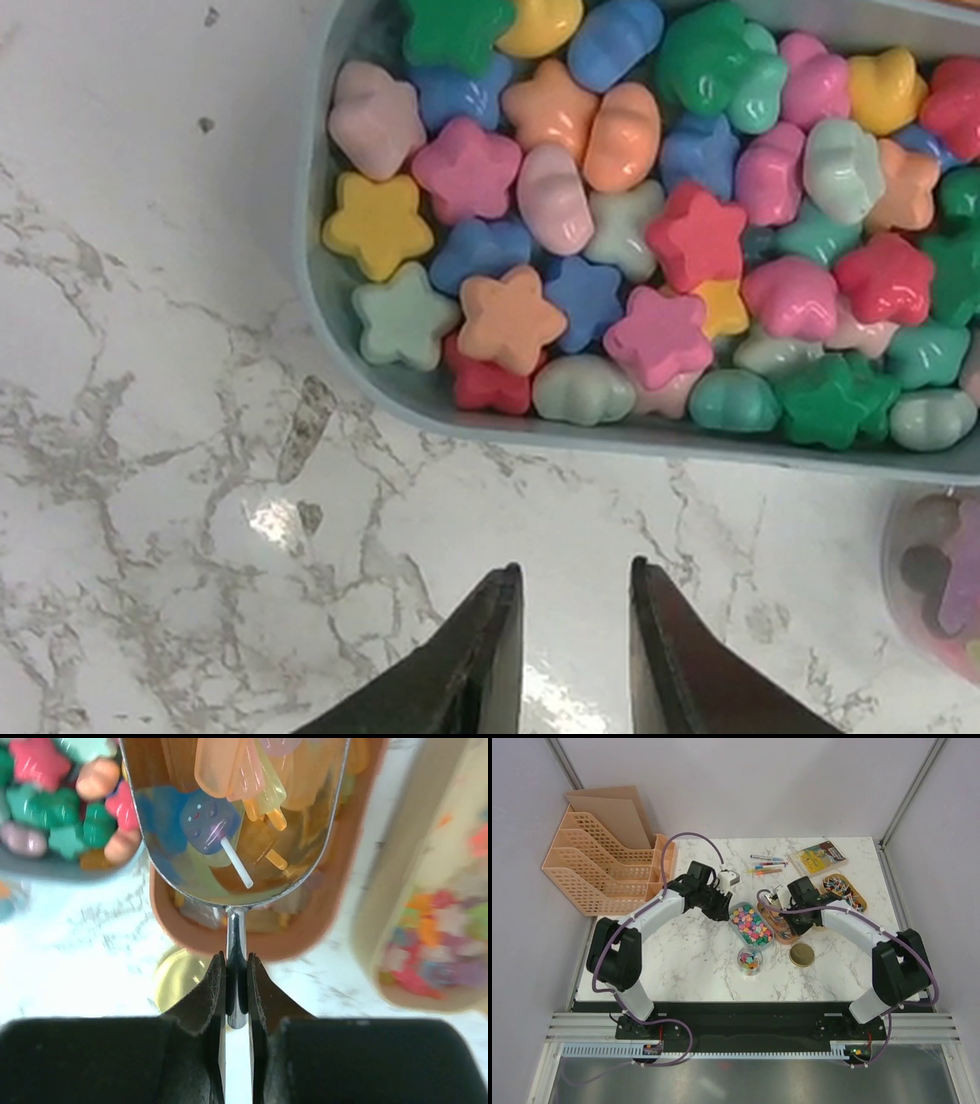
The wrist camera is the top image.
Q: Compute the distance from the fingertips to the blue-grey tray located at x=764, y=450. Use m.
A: The gap is 0.080 meters.
